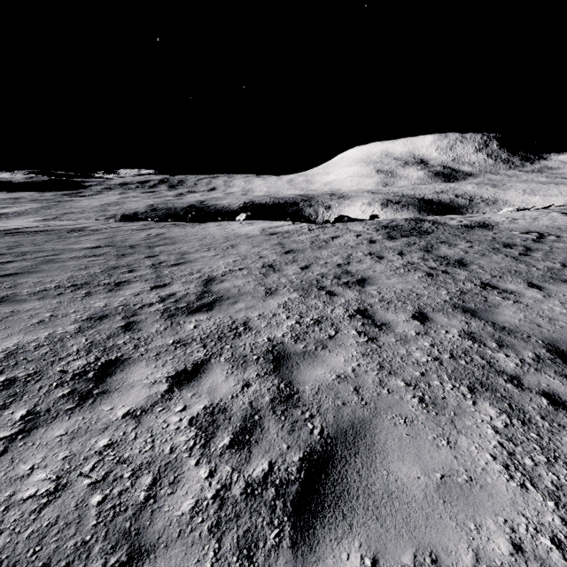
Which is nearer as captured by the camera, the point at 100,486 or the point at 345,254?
the point at 100,486

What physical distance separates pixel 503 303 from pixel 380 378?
4.51m

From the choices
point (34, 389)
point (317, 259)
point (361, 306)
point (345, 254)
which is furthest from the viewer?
point (345, 254)

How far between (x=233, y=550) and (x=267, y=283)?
224 inches

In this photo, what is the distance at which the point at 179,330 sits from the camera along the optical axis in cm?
464

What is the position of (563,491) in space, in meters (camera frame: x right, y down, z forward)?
(2.05, 1.52, 2.07)

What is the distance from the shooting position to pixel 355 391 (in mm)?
3146

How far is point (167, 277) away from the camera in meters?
7.71

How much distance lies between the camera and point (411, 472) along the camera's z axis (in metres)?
2.20

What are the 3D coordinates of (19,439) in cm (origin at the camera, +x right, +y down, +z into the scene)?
(-228, 135, 245)

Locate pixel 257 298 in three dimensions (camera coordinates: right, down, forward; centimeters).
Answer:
(-57, 32, 620)

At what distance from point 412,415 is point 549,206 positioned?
43.1 meters

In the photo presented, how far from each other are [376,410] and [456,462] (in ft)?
2.46

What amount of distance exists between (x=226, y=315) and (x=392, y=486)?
3764mm

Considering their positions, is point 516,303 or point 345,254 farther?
point 345,254

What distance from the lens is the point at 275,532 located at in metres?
1.78

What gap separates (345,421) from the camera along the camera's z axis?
8.90 feet

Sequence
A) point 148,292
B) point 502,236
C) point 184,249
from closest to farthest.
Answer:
1. point 148,292
2. point 184,249
3. point 502,236

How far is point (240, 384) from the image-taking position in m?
3.25

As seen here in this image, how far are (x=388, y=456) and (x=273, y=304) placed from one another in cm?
379

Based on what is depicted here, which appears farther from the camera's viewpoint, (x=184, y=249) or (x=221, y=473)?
(x=184, y=249)

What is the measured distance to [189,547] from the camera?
170 cm

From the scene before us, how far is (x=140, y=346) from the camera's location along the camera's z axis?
407 cm
